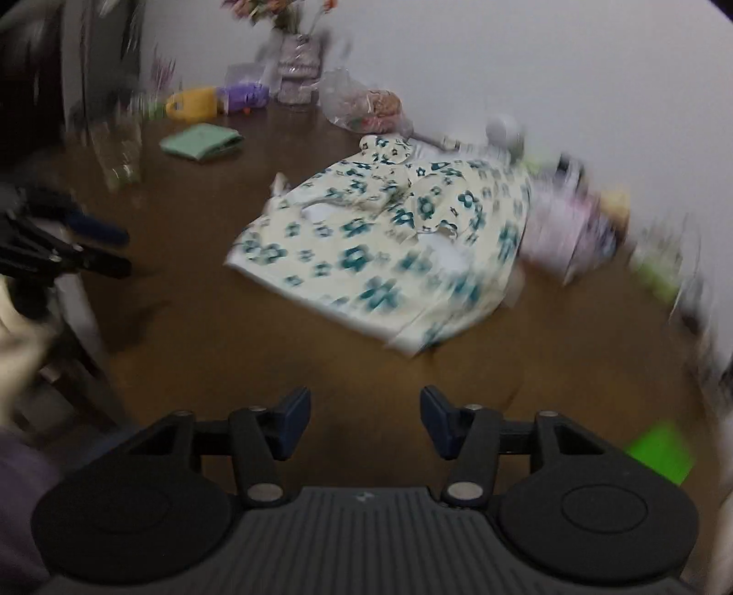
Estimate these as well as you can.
Work out which of point 496,379 and point 407,442 is closer to the camera.
Answer: point 407,442
Does point 458,142 fall at a range of less than 16 in from the camera?
Answer: no
Depth reading at point 411,466?
Answer: about 8.0 in
Let me know the depth of point 395,122.
Answer: about 30.2 in
How far away from the viewer does point 423,570 sit?
Answer: about 1.5 in
